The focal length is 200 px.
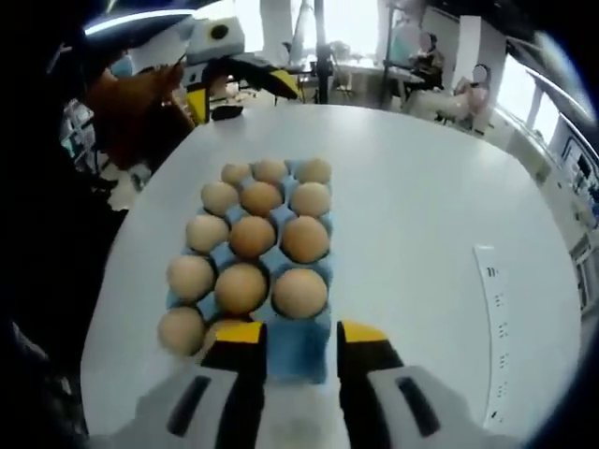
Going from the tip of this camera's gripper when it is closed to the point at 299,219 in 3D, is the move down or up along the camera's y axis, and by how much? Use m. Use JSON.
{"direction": "up", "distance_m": 0.065}

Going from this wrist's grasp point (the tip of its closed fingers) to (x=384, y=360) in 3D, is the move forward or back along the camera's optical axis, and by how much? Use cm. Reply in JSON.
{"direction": "back", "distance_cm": 6.5}

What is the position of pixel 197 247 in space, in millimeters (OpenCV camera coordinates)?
(-95, 15, 160)

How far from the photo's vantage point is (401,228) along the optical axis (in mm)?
216

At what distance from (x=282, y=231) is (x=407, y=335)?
0.154m

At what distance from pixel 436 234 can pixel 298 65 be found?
1.897 feet

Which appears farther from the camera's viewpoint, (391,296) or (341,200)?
(341,200)

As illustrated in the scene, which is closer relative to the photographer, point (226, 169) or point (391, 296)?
point (391, 296)

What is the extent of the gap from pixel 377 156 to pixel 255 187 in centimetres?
22.6

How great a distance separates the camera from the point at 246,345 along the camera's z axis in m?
0.081

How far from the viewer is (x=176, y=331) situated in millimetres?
112

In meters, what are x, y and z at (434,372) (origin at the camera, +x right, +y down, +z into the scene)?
(0.126, 0.135, 0.117)

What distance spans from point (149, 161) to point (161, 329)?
2.674 feet

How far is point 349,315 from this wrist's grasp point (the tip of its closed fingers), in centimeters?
5.1

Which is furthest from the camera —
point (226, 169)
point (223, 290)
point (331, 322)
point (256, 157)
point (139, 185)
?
point (139, 185)

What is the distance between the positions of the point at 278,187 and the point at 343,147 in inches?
7.17

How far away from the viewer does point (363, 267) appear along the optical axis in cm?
19.0

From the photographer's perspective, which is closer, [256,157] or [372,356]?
[372,356]

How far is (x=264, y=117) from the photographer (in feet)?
1.425

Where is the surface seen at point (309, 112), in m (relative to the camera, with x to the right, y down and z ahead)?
(0.018, -0.303, 0.438)

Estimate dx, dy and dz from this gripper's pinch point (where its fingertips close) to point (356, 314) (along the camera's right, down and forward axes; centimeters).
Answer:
(3.7, 2.1, 3.4)

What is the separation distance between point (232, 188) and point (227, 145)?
0.676 ft

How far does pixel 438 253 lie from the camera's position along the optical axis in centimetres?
19.3

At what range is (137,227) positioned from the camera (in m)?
0.237

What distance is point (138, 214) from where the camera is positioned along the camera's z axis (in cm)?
25.6

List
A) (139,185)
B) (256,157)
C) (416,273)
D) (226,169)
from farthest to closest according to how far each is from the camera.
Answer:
(139,185) → (256,157) → (226,169) → (416,273)

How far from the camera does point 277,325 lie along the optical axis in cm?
13.2
